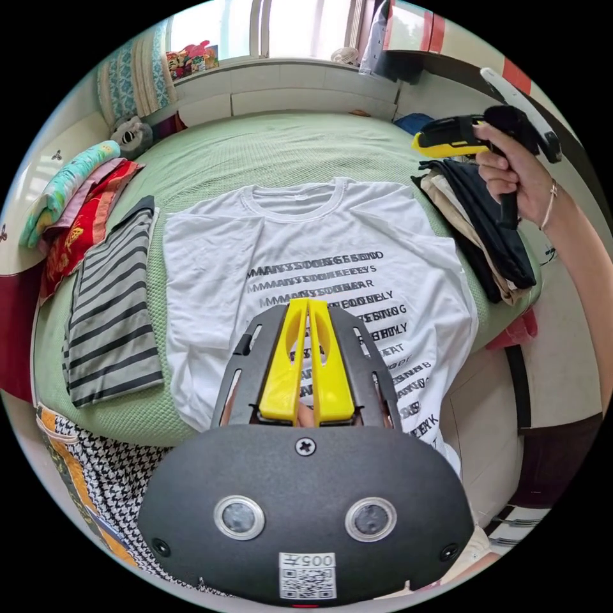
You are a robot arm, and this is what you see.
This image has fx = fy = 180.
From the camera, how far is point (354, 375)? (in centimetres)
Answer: Roughly 7.5 cm.
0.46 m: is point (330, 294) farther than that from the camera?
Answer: No.
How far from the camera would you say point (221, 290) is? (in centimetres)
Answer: Roughly 27.7 cm.
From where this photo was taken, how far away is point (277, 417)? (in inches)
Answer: Roughly 2.4 in.
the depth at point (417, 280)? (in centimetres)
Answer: Roughly 30.7 cm.
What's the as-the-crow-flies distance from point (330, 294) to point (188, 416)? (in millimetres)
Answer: Roughly 298 mm.
